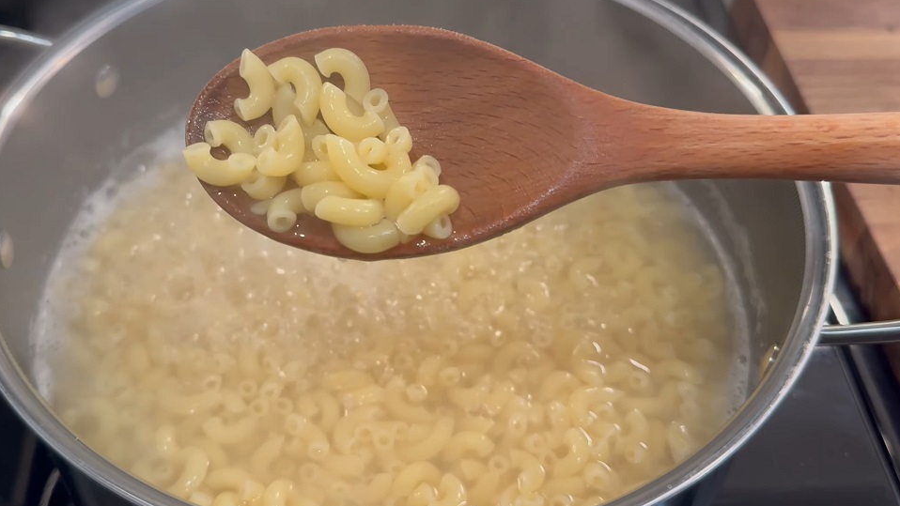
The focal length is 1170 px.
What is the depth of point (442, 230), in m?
0.298
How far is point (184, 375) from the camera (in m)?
0.334
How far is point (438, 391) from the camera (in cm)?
32.7
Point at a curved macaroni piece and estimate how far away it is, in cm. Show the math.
Location: (217, 166)
Edges: (184, 158), (253, 175)
Span in the image = sqrt((253 - 184)^2 + (175 - 158)^2) = 71 px
Actual span ≈ 1.8 cm
Depth = focal length * actual span / span in the image = 1170 * 1.8 / 71 = 29.7 cm
